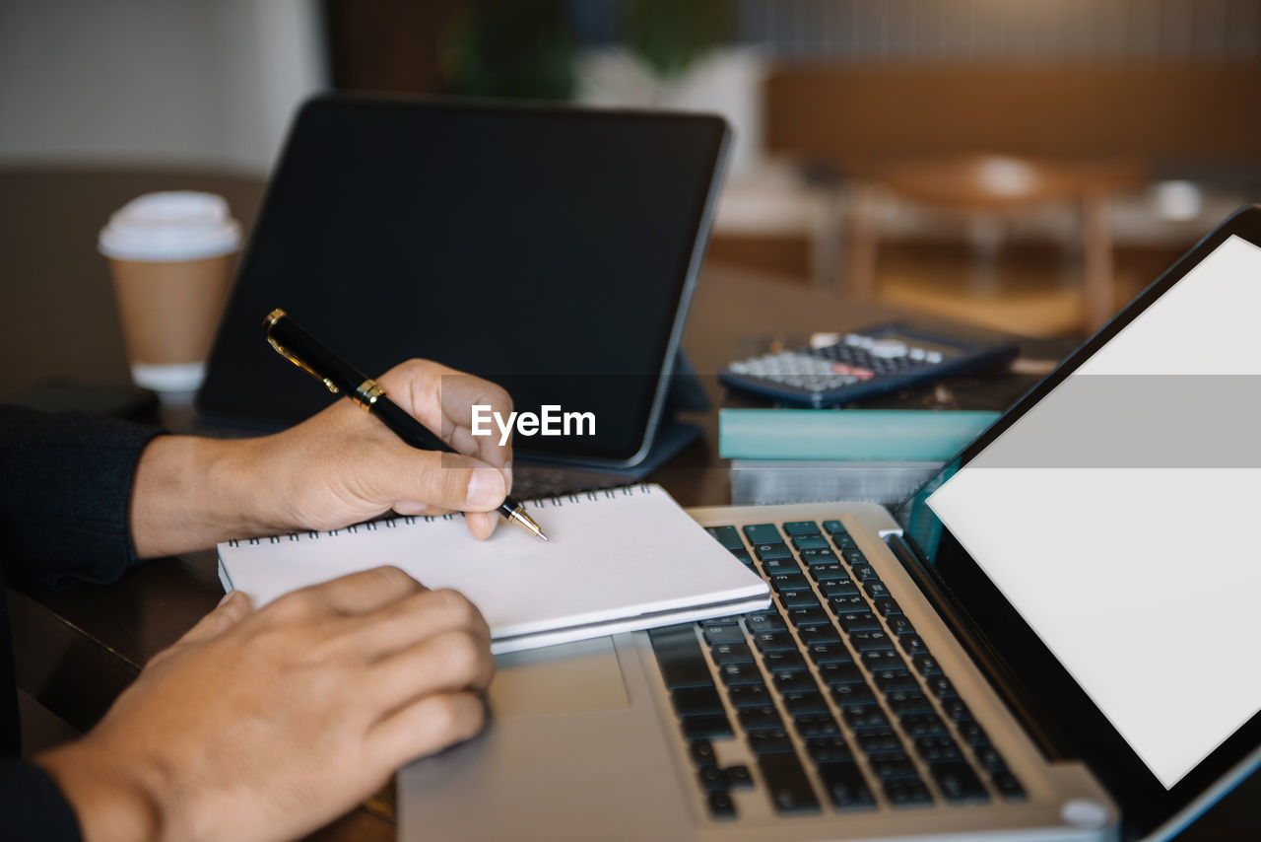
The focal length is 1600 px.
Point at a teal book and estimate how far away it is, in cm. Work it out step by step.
Position in the image: (849, 432)
Opposite edges: (717, 437), (993, 422)
Size in pixels = √((993 − 717)² + (437 − 422)²) = 276 px
Physical size ≈ 13.0 cm
Distance from the camera = focal length × physical size ÷ size in pixels = 1600 × 13.0 ÷ 276 = 75.4 cm
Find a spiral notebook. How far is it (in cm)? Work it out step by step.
Position in the image: (528, 572)
Opposite edges: (222, 557), (766, 588)
Size in pixels = √((766 − 222)² + (588 − 557)²) = 545 px
Physical size ≈ 21.8 cm
Distance from the camera = focal length × physical size ÷ size in pixels = 1600 × 21.8 ÷ 545 = 64.0 cm
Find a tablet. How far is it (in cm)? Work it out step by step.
Position in the image: (478, 259)
Opposite edges: (236, 278), (705, 240)
Size in pixels = √((705 − 236)² + (278 − 240)²) = 471 px
Physical size ≈ 24.4 cm
Distance from the camera = focal length × physical size ÷ size in pixels = 1600 × 24.4 ÷ 471 = 82.9 cm
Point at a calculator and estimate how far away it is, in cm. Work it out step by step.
Position in the image: (863, 364)
Opposite edges: (719, 379), (1017, 346)
Size in pixels = √((1017 − 719)² + (379 − 346)²) = 300 px
Physical size ≈ 15.1 cm
Distance from the camera = focal length × physical size ÷ size in pixels = 1600 × 15.1 ÷ 300 = 80.5 cm
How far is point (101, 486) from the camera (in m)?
0.703
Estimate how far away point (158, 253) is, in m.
0.863
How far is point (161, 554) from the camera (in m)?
0.693
